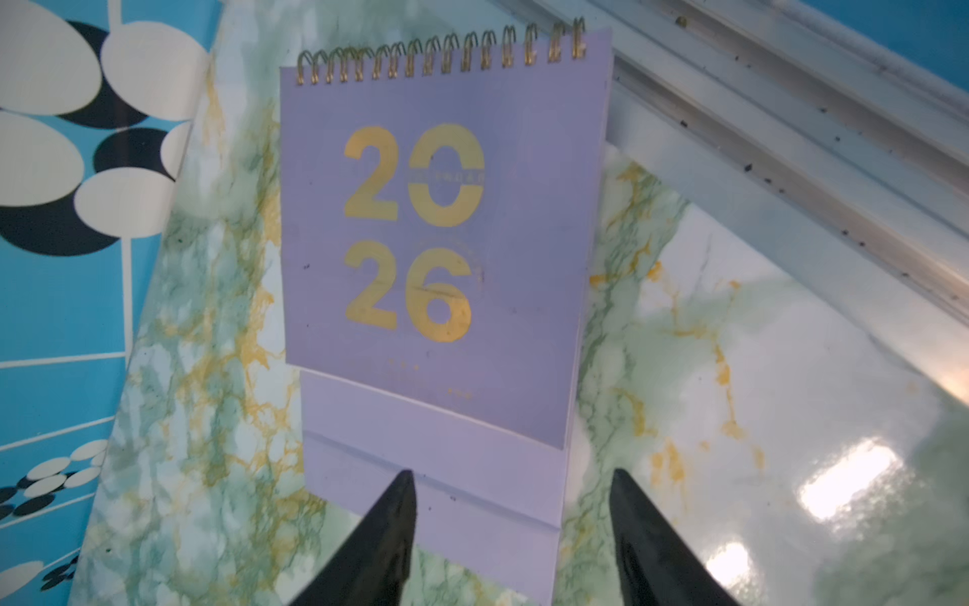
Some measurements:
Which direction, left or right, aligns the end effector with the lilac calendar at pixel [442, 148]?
Left.
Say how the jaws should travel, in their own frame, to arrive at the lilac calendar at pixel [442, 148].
Left 1.0 inches, up 3.1 inches and forward 3.1 inches.
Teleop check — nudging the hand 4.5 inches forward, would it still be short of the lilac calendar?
No.
